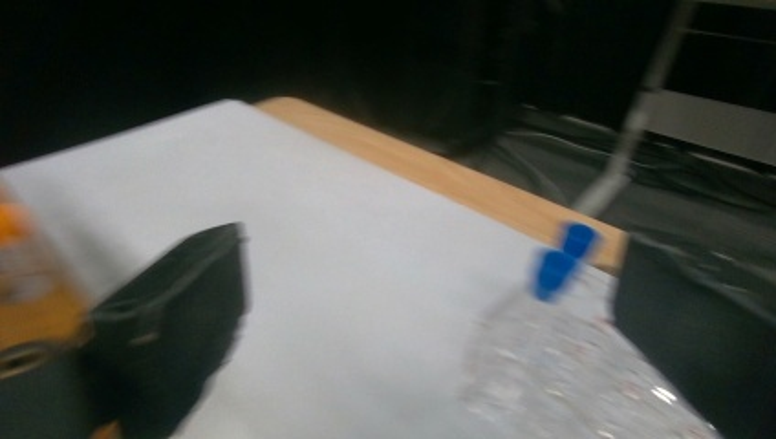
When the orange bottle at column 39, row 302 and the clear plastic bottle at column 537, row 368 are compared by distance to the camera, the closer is the orange bottle.
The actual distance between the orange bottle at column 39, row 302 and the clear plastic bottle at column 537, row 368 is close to 266 mm.
